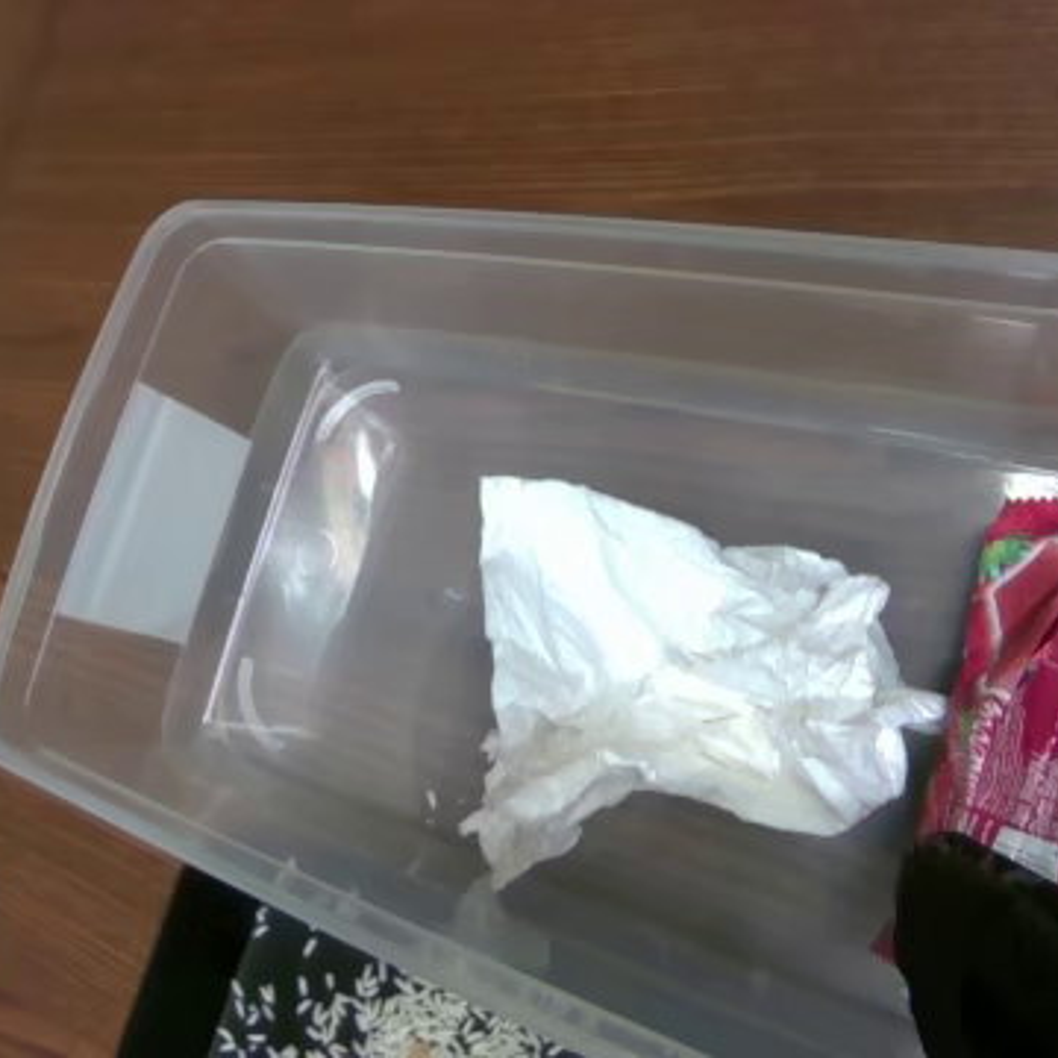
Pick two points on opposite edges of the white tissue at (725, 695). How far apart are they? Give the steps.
Physical size: about 12.2 cm
Endpoints: (494, 682), (940, 708)
Apparent size = sqrt((940 - 494)^2 + (708 - 682)^2) = 447 px
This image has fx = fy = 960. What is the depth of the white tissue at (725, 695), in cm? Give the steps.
Depth = focal length * physical size / apparent size = 960 * 12.2 / 447 = 26.2 cm
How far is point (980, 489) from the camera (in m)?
0.280
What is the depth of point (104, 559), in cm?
31.8
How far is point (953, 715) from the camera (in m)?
0.252
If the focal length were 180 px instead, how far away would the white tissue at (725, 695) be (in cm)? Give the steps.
Depth = focal length * physical size / apparent size = 180 * 12.2 / 447 = 4.9 cm
